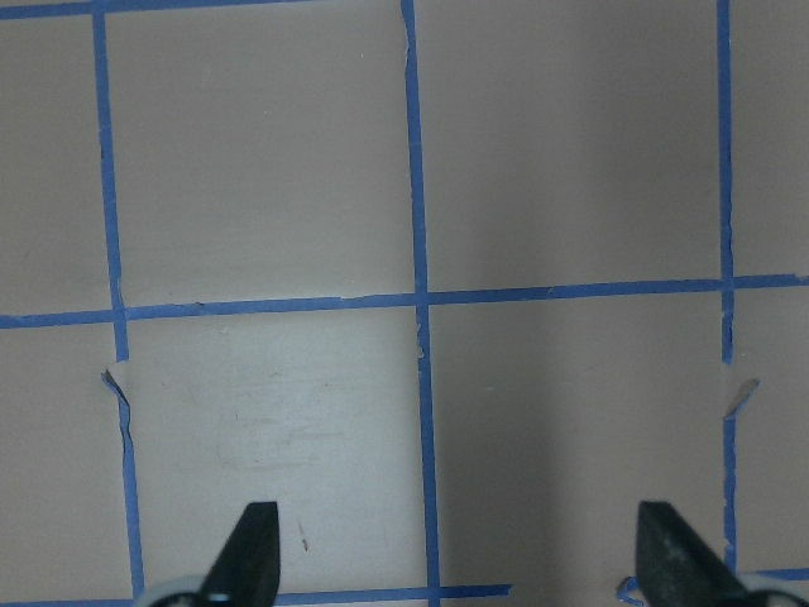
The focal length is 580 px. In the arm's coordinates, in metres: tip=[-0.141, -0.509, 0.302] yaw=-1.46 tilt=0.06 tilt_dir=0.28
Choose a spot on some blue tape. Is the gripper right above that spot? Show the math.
Blue tape: pixel (124, 411)
Spot straight below the gripper: (428, 360)
Gap right in the image ~ -0.244 m
Gap up in the image ~ -0.039 m
Image right, in the arm's axes = (cos(yaw), sin(yaw)) = (cos(-1.46), sin(-1.46)) = (0.111, -0.994)
Image up, in the arm's axes = (-sin(yaw), cos(yaw)) = (0.994, 0.111)
Move = gap right * image right + gap up * image up = -0.244 * (0.111, -0.994) + (-0.039) * (0.994, 0.111) = (-0.066, 0.238) m
New position = tip + move = (-0.141, -0.509) + (-0.066, 0.238) = (-0.207, -0.271) m
Distance to move = sqrt((-0.066)**2 + 0.238**2) = 0.247 m
Lined up (within 0.02 m)? 0.247 >= 0.02, so no
